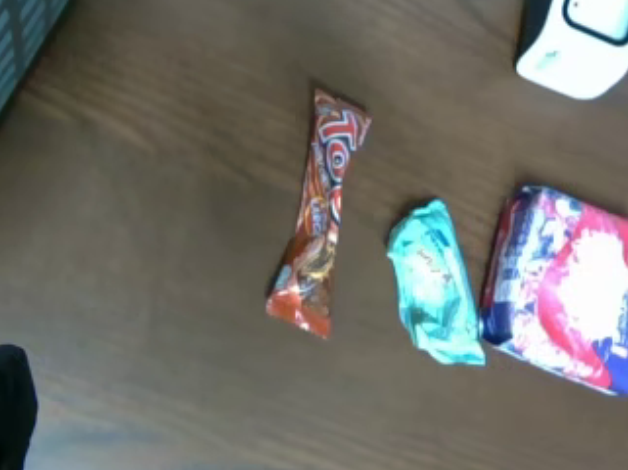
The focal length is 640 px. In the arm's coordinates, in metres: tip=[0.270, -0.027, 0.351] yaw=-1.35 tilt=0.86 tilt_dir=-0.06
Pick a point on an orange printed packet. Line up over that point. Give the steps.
Orange printed packet: pixel (298, 304)
Spot straight below the gripper: (158, 392)
Gap right in the picture: about 0.089 m
Gap up in the picture: about 0.059 m
Picture right, in the arm's axes = (cos(yaw), sin(yaw)) = (cos(-1.35), sin(-1.35)) = (0.219, -0.976)
Picture up, in the arm's axes = (-sin(yaw), cos(yaw)) = (0.976, 0.219)
Move = gap right * picture right + gap up * picture up = 0.089 * (0.219, -0.976) + 0.059 * (0.976, 0.219) = (0.077, -0.074) m
Goal = tip + move = (0.270, -0.027) + (0.077, -0.074) = (0.347, -0.101) m
Distance to move = sqrt(0.077^2 + (-0.074)^2) = 0.107 m
Lined up before the move (within 0.02 m)? 0.107 >= 0.02, so no
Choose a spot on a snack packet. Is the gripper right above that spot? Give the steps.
Snack packet: pixel (433, 284)
Spot straight below the gripper: (158, 392)
Gap right in the picture: about 0.186 m
Gap up in the picture: about 0.076 m
Picture right, in the arm's axes = (cos(yaw), sin(yaw)) = (cos(-1.35), sin(-1.35)) = (0.219, -0.976)
Picture up, in the arm's axes = (-sin(yaw), cos(yaw)) = (0.976, 0.219)
Move = gap right * picture right + gap up * picture up = 0.186 * (0.219, -0.976) + 0.076 * (0.976, 0.219) = (0.115, -0.165) m
Goal = tip + move = (0.270, -0.027) + (0.115, -0.165) = (0.385, -0.192) m
Distance to move = sqrt(0.115^2 + (-0.165)^2) = 0.201 m
Lined up (within 0.02 m)? 0.201 >= 0.02, so no
